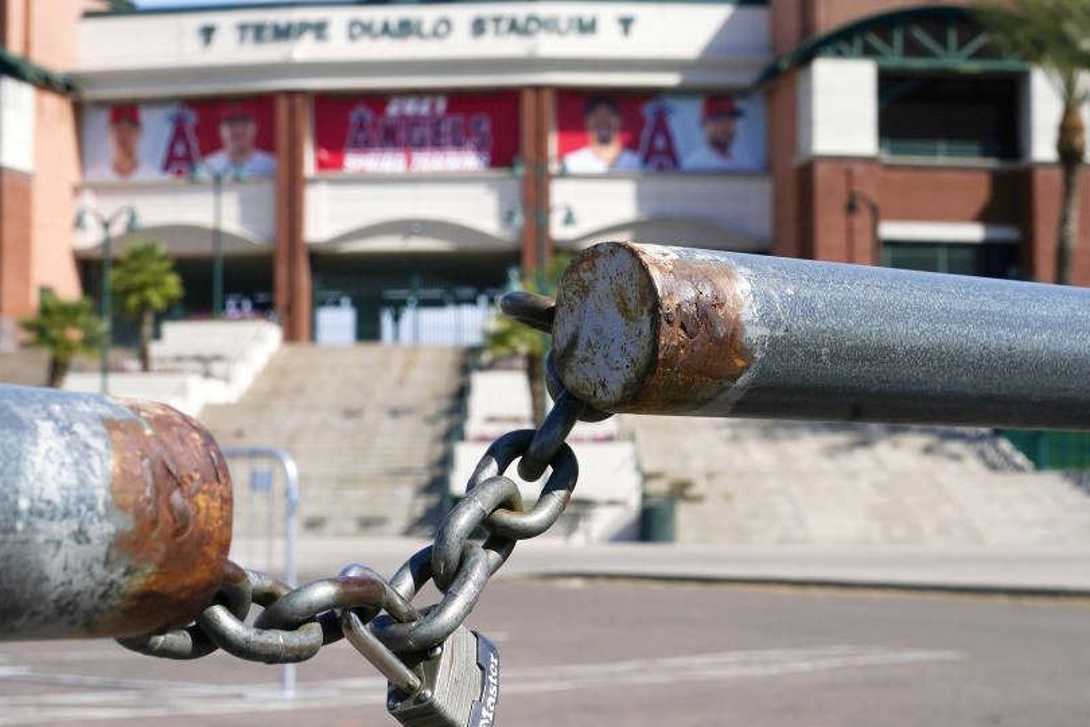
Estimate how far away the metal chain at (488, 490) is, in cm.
126.6
